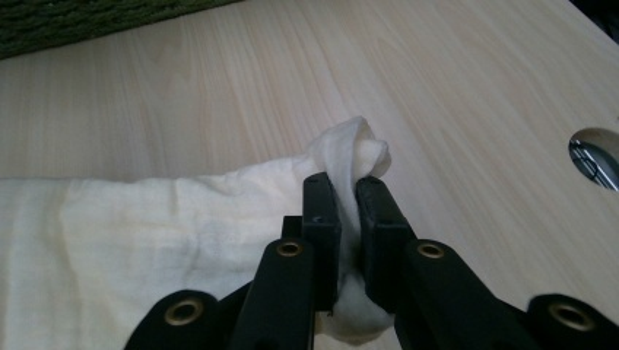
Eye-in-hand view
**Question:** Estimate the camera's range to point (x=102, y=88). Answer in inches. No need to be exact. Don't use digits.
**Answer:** Ten inches

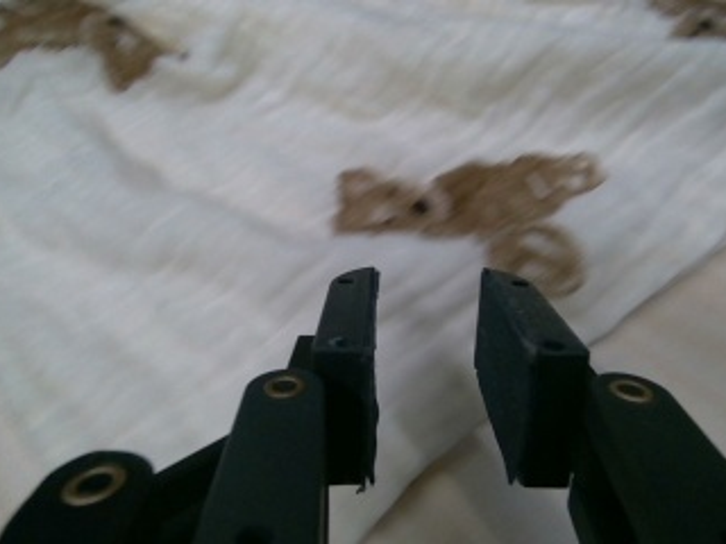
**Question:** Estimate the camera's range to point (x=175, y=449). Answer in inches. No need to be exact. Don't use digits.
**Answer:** Five inches

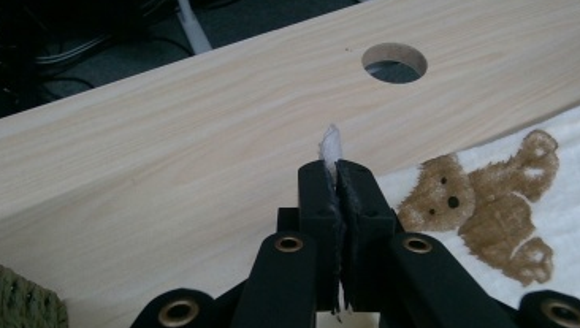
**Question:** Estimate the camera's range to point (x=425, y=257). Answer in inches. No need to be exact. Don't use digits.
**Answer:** Three inches

